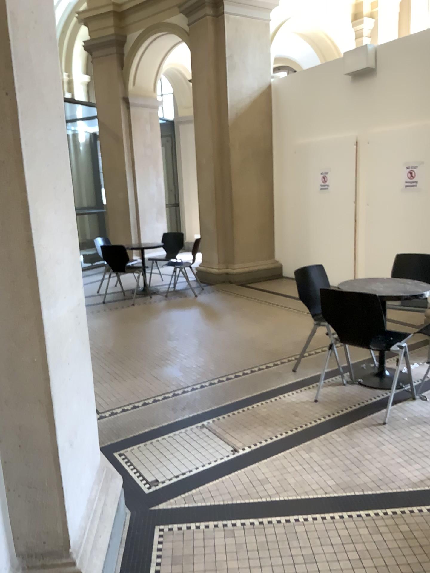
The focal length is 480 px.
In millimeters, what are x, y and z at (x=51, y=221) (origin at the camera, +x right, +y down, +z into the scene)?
(-559, -215, 1633)

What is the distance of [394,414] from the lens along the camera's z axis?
10.1 ft

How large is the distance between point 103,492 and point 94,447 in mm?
184

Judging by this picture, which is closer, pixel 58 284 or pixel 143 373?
pixel 58 284

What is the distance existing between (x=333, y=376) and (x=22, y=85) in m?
3.01

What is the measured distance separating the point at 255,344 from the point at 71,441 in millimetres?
2915

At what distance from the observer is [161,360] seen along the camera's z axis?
4.25 meters

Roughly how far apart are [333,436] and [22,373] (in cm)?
196

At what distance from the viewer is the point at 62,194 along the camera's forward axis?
1.77 metres

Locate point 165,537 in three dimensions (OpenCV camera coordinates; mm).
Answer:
(-215, 1082, 2057)

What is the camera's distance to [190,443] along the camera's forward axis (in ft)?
9.29

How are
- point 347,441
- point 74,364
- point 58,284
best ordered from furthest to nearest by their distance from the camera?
point 347,441 > point 74,364 > point 58,284

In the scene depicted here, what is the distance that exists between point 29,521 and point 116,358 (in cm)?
281

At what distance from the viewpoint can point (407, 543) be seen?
197 centimetres

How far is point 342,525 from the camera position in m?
2.09

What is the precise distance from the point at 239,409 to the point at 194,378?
0.67 meters

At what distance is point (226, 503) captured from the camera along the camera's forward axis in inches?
89.4

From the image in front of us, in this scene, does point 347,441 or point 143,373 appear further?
point 143,373

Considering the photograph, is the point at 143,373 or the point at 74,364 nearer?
the point at 74,364

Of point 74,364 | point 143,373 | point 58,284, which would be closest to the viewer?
point 58,284

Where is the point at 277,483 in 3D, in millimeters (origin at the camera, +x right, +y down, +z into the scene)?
(309, 994, 2400)

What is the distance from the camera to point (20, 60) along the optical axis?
140cm

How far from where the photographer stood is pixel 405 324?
3.33m
